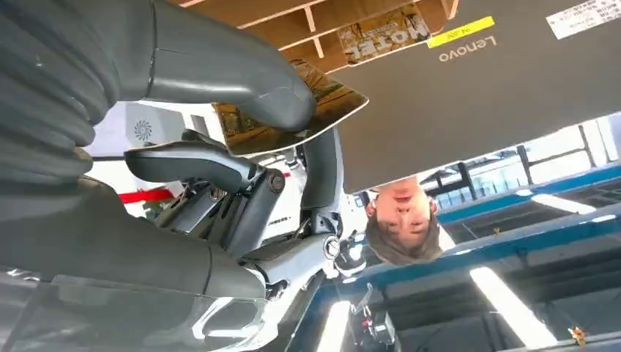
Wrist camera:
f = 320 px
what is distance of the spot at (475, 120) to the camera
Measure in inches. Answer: 13.4 in
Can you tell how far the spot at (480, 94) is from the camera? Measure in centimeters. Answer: 34.4 cm
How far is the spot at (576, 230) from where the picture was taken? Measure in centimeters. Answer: 353.5 cm
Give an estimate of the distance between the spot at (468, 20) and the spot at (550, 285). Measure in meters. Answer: 3.798 m
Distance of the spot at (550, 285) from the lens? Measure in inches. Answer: 124.5 in
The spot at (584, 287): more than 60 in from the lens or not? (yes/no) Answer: yes
